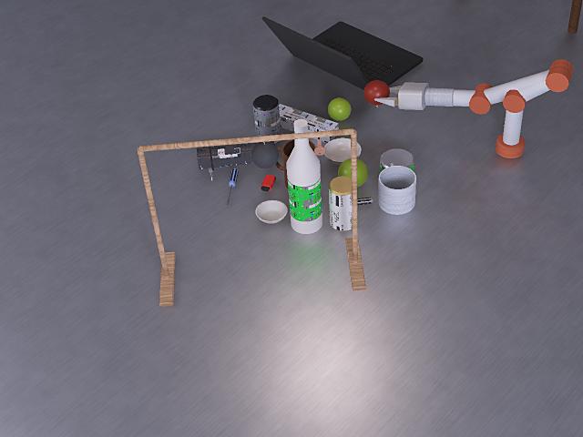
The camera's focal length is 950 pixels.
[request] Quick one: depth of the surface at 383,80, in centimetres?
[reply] 266 cm
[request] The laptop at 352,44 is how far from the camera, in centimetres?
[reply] 280 cm
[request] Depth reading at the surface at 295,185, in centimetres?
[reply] 215 cm
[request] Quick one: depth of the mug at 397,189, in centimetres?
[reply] 223 cm
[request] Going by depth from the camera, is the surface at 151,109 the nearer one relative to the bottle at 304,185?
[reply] no
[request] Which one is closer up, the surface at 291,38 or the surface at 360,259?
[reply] the surface at 360,259
